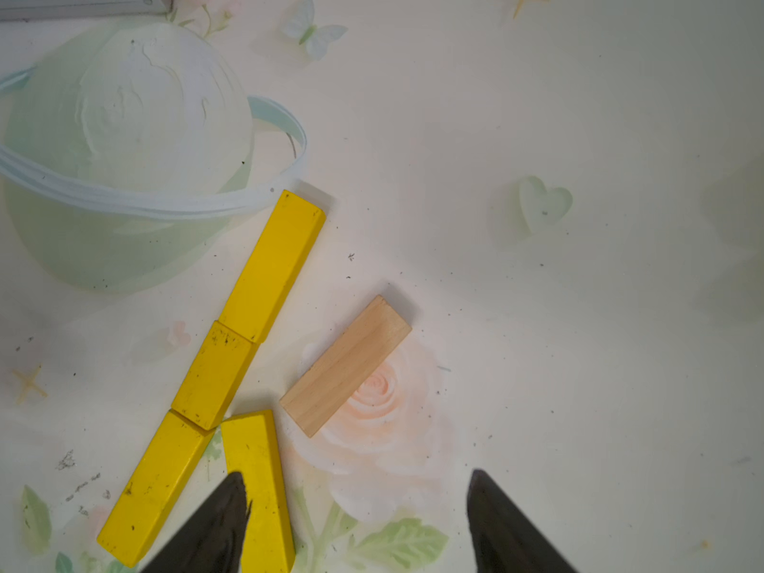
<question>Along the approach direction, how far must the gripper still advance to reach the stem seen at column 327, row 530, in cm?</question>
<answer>~6.4 cm</answer>
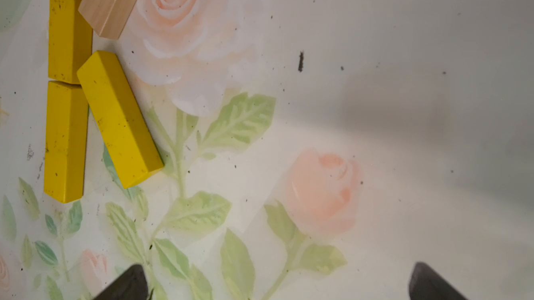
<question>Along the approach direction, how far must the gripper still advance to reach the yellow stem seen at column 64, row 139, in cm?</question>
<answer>~12.4 cm</answer>
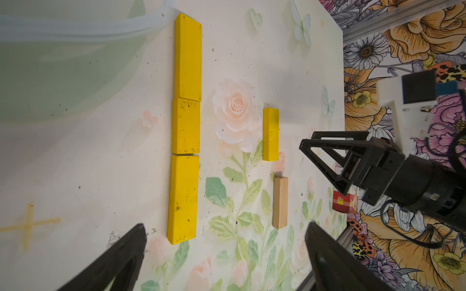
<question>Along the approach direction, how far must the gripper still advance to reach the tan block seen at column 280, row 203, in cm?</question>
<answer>~16.0 cm</answer>
